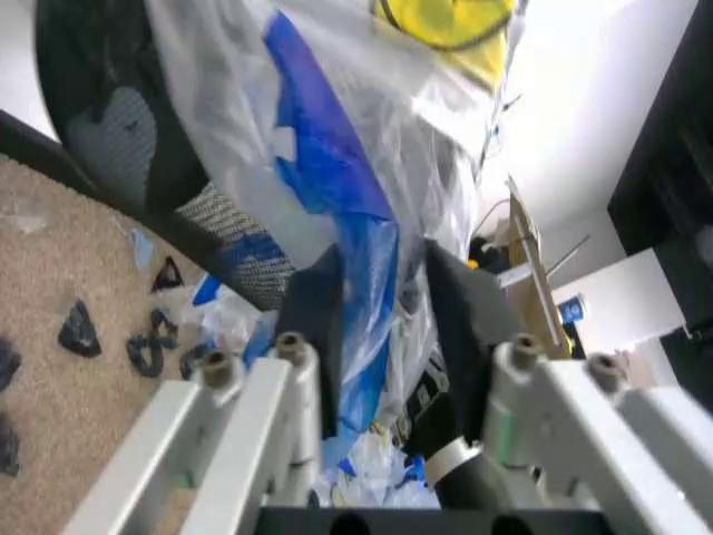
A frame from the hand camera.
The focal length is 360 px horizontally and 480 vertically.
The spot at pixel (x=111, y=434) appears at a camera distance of 466 mm.
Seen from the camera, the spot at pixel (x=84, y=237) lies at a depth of 499 mm.
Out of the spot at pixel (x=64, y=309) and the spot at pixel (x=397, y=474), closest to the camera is the spot at pixel (x=64, y=309).
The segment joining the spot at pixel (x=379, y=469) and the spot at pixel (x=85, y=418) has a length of 548 mm.
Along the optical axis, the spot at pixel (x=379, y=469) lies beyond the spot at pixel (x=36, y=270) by 347 mm.
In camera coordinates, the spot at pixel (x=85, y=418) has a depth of 443 mm.
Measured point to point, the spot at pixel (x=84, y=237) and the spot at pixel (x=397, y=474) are 675 mm apart.
